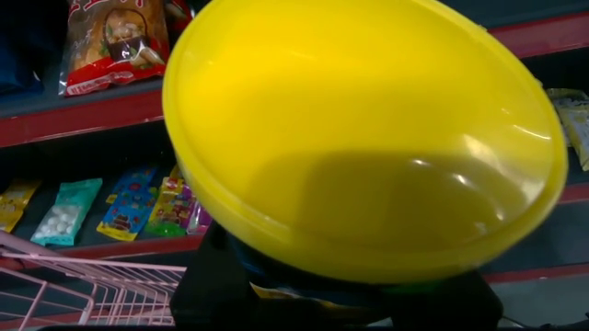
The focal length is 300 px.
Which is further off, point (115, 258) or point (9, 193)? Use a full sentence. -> Looking at point (115, 258) and point (9, 193), the one further back is point (9, 193).
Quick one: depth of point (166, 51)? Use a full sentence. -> From the look of it, point (166, 51) is 16.7 in from the camera.
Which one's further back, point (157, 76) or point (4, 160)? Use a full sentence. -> Of point (157, 76) and point (4, 160), the one sitting further away is point (4, 160).
